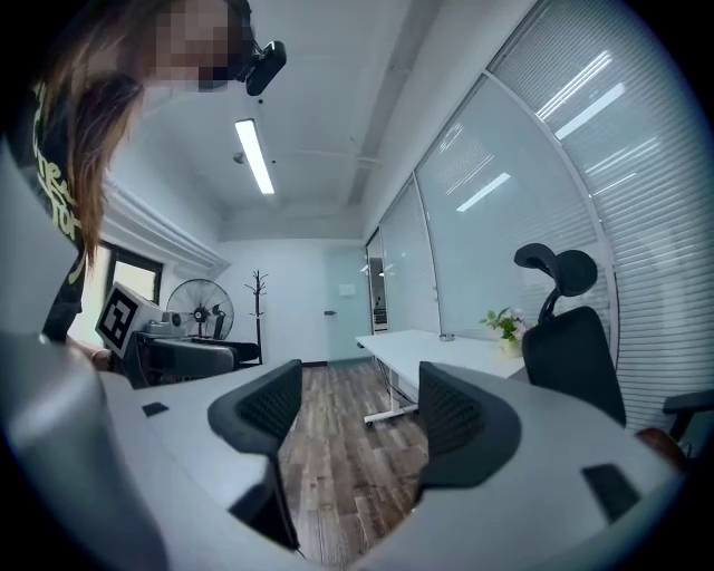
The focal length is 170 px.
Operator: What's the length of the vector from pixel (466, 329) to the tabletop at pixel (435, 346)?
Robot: approximately 0.29 meters
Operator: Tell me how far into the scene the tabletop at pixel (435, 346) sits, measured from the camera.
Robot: approximately 0.88 meters
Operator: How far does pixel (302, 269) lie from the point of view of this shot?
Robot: approximately 3.01 meters
